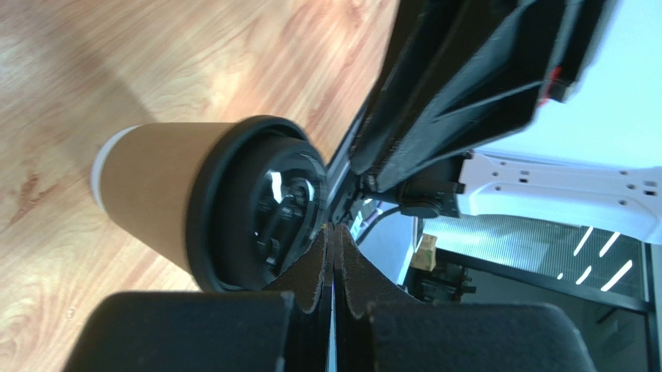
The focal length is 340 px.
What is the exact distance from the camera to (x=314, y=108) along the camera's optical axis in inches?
14.08

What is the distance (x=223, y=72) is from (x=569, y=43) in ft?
0.672

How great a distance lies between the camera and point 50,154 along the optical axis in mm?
156

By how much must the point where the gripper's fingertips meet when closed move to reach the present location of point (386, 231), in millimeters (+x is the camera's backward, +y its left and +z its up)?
(-530, -102, -66)

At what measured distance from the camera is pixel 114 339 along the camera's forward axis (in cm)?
3.0

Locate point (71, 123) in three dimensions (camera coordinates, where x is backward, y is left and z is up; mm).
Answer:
(-162, 128, 32)

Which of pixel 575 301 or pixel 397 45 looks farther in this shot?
pixel 575 301

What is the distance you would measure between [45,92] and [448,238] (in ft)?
14.611

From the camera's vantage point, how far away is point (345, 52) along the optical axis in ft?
1.290

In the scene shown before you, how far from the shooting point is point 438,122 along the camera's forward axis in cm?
13.8

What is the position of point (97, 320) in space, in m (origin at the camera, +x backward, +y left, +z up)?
(-0.032, 0.023, -0.012)

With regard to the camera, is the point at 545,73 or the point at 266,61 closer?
the point at 545,73

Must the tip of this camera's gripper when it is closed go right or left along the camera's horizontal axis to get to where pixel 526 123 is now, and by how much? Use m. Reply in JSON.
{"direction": "right", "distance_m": 0.087}

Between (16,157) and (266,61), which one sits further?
(266,61)

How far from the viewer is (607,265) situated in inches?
145.71

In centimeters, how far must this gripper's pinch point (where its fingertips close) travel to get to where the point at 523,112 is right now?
10.1

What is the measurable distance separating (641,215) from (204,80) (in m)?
0.392

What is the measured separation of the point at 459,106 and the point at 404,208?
30.6 centimetres

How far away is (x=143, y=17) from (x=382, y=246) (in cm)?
57.5

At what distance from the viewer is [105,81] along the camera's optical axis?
0.561 feet

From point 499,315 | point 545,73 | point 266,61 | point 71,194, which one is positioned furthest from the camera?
point 266,61

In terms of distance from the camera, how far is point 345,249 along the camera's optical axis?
108mm

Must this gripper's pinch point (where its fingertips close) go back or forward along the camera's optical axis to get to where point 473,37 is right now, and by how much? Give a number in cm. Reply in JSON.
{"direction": "back", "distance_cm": 3.4}

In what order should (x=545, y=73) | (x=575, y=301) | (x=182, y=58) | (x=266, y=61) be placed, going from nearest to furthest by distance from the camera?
(x=545, y=73)
(x=182, y=58)
(x=266, y=61)
(x=575, y=301)

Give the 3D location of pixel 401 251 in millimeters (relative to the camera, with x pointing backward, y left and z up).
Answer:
(-845, -164, -156)

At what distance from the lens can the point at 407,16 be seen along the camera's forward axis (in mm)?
133

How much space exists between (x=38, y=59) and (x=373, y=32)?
0.391 m
